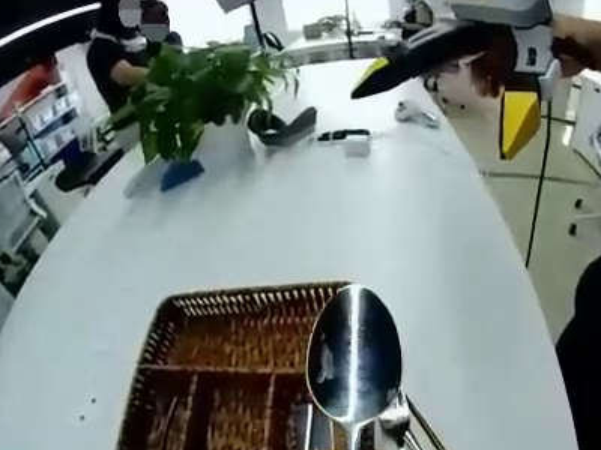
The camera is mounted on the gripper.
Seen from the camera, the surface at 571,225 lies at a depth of 125.8 cm.
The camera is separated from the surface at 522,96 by 14.7 cm.
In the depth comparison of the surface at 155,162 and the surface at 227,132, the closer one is the surface at 227,132.
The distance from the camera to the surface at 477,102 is 281.5 cm.
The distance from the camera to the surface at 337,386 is 11.1 cm.
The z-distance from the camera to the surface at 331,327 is 12.9 cm.
